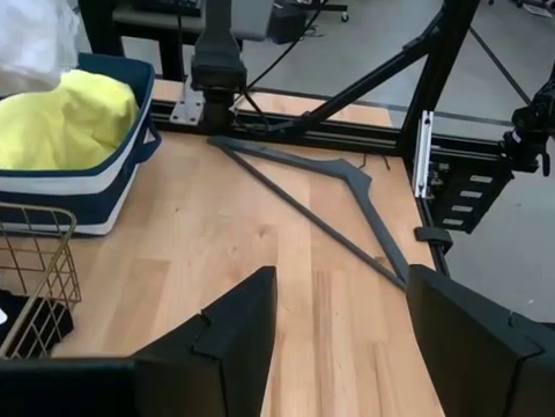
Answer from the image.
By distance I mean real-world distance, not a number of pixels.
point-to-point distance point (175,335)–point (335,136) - 26.8 inches
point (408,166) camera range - 27.5 inches
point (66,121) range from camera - 19.8 inches
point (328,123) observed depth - 28.9 inches
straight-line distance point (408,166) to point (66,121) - 22.0 inches
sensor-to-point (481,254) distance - 66.4 inches
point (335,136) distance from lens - 28.2 inches
